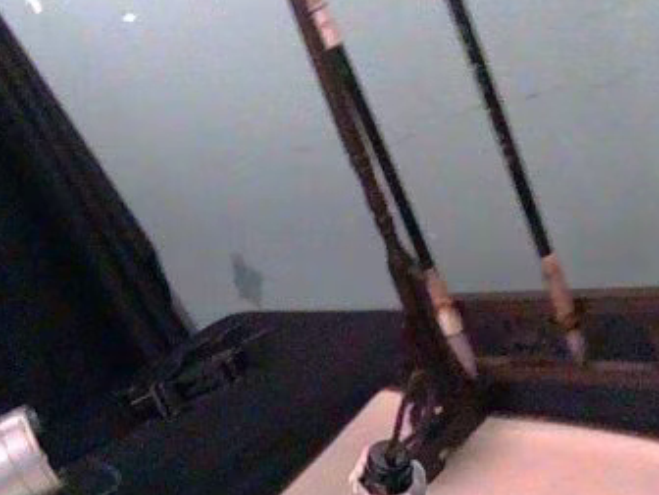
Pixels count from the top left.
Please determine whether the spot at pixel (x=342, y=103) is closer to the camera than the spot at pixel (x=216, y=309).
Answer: Yes.
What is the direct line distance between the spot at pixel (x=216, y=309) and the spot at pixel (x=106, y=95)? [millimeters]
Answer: Approx. 311 millimeters.
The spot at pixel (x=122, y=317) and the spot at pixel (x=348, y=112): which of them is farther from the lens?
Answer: The spot at pixel (x=122, y=317).
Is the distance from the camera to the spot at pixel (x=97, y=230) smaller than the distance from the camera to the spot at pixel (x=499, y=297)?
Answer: No.
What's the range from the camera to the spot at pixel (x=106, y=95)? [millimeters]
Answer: Approx. 961 millimeters.
